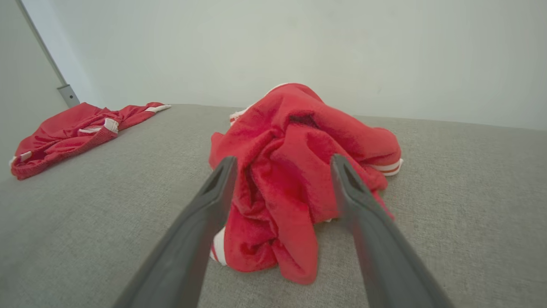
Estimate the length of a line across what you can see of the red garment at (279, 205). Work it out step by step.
Actual size ≈ 13.2 cm
Edge pixels: (244, 271), (332, 108)
Size in pixels = √((332 − 244)² + (271 − 108)²) = 185 px
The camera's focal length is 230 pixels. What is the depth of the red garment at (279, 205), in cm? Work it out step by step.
Distance from the camera = focal length × actual size / size in pixels = 230 × 13.2 / 185 = 16.4 cm
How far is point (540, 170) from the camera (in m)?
0.227
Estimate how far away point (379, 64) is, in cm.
48.1
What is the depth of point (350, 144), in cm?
17.3
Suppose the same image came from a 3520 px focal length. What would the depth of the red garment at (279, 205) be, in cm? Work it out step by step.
Distance from the camera = focal length × actual size / size in pixels = 3520 × 13.2 / 185 = 251.2 cm
